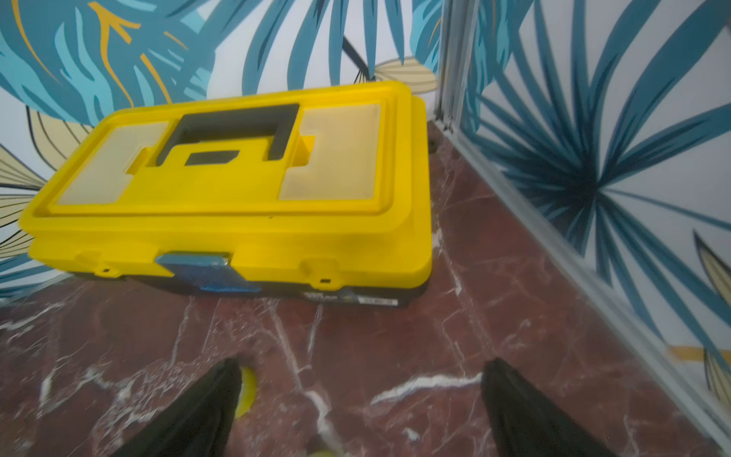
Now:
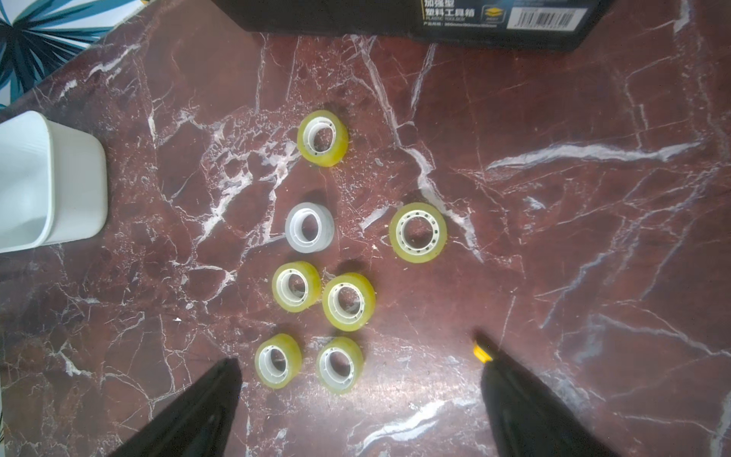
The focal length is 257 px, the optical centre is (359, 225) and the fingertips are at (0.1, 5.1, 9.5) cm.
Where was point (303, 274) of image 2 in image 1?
out of view
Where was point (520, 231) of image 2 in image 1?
out of view
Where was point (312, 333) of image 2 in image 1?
out of view
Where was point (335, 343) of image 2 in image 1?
out of view
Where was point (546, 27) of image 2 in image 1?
[381, 303]
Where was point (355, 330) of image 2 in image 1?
out of view
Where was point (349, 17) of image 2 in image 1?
[254, 293]
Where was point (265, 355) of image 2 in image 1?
out of view
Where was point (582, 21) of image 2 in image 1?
[399, 302]
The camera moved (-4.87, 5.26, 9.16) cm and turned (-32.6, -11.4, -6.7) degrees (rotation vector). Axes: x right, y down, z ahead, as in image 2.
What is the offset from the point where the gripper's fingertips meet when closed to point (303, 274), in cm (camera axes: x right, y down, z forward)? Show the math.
Match in image 1: out of view, so can't triangulate
Depth by eye ≈ 25.3 cm
Right of the camera ≈ -5.6 cm
Down from the camera ≈ 4.5 cm
From the fingertips = (right, down, depth) - fingertips = (-5.6, 4.5, 25.3) - (0.1, 5.1, 9.5) = (-5.7, -0.6, 15.8) cm
Between the fingers? no
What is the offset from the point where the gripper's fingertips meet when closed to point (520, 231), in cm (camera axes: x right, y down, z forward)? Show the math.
Match in image 1: out of view, so can't triangulate
Depth by eye ≈ 20.9 cm
Right of the camera = (x - centre x) · depth / focal length = (520 - 359) · 20.9 / 257 = 13.1 cm
Down from the camera = (y - centre y) · depth / focal length = (231 - 225) · 20.9 / 257 = 0.5 cm
From the fingertips = (right, down, depth) - fingertips = (13.1, 0.5, 20.9) - (0.1, 5.1, 9.5) = (13.0, -4.6, 11.4) cm
Between the fingers? no
